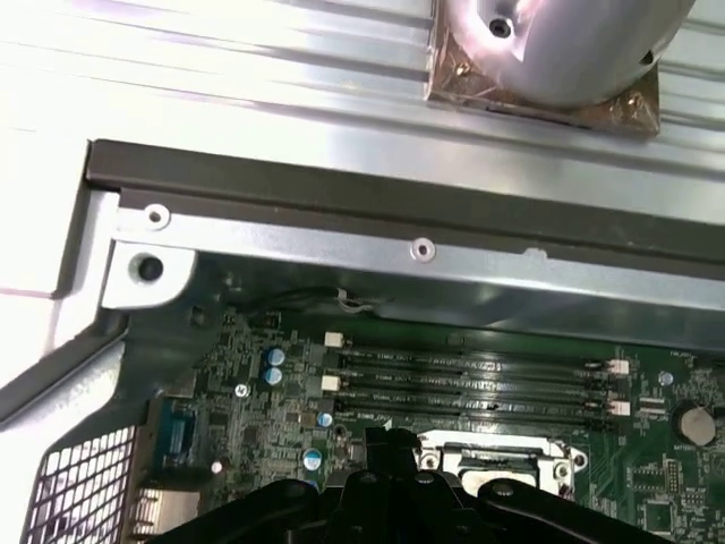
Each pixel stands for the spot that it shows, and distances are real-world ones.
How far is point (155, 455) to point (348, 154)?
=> 19.3 cm.
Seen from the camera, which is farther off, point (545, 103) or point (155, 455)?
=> Point (545, 103).
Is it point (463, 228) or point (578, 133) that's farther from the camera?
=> Point (578, 133).
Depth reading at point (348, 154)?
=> 27.8 cm.
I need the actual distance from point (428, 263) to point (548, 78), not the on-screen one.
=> 24.1 cm.
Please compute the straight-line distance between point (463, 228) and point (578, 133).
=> 26.2 cm.
